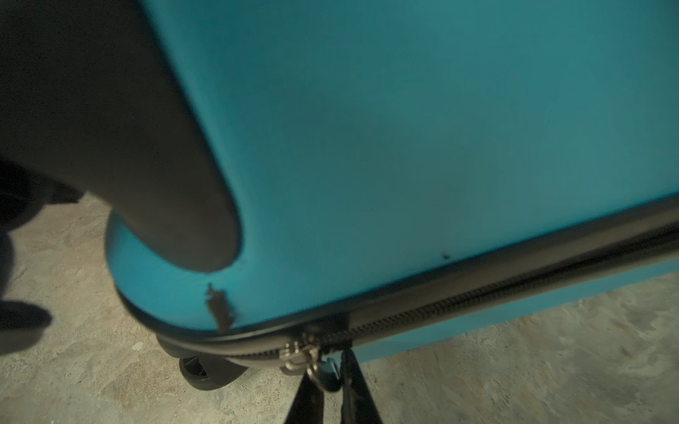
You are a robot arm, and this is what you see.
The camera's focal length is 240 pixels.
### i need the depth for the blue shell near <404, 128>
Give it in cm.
4.3 cm

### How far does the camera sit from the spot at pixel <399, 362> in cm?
16.9 cm

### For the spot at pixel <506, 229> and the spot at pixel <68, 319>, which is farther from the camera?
The spot at pixel <68, 319>

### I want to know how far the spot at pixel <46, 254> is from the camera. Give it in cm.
28.5 cm

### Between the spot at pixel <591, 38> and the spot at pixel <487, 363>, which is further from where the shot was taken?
The spot at pixel <487, 363>

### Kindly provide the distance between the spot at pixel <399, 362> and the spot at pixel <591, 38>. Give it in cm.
17.7 cm

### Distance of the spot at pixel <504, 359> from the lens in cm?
16.2 cm

